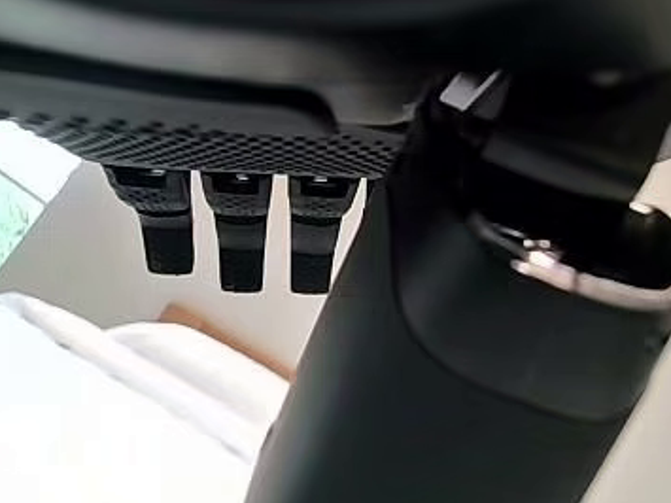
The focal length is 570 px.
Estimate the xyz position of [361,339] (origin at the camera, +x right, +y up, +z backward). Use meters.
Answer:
(0.003, -0.011, -0.068)

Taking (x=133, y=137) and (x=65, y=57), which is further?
(x=133, y=137)

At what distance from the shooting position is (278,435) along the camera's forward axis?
81 millimetres

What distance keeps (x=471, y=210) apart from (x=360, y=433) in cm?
3.0

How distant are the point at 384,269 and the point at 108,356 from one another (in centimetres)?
83.0

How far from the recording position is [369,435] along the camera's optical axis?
68mm

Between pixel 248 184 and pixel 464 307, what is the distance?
0.083 m

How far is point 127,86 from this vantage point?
0.061m

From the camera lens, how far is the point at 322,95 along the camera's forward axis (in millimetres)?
63

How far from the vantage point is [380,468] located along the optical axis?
69mm

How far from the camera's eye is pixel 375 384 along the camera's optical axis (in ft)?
0.219

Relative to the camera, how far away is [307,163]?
0.086 metres

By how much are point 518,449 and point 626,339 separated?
0.017 m

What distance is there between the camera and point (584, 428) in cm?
6.5

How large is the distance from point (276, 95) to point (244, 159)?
0.091ft

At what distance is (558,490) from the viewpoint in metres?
0.069

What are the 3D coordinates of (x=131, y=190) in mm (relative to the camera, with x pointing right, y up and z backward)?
(-46, 14, -127)

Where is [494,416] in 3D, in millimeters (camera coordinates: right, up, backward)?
(18, -19, -64)
